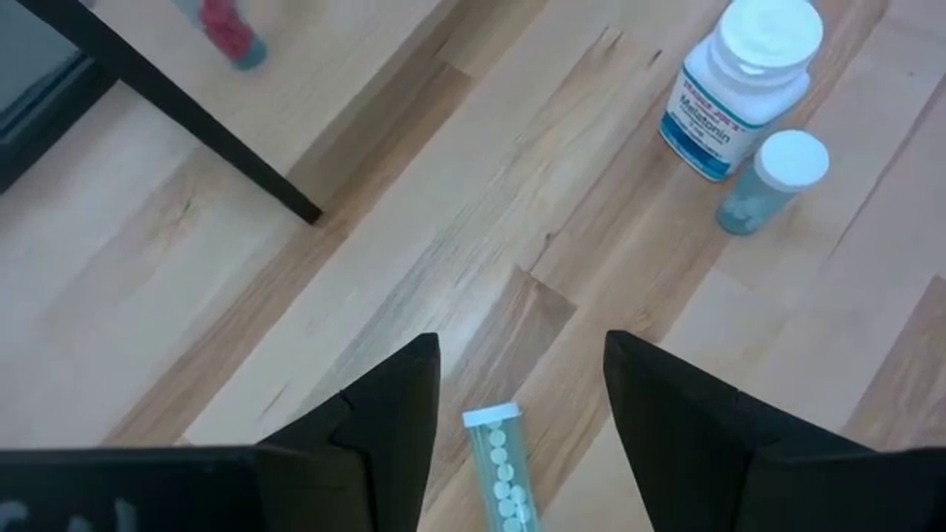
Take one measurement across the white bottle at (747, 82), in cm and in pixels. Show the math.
Actual size: about 4.9 cm
Endpoints: (699, 42), (784, 113)
Apparent size = sqrt((784 - 699)^2 + (113 - 42)^2) = 111 px
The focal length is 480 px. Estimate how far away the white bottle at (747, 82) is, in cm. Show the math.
Distance from the camera = focal length * actual size / apparent size = 480 * 4.9 / 111 = 21.2 cm
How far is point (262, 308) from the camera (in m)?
0.277
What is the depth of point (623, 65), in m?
0.292
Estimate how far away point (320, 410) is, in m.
0.069
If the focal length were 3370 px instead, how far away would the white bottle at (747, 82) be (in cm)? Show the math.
Distance from the camera = focal length * actual size / apparent size = 3370 * 4.9 / 111 = 148.8 cm
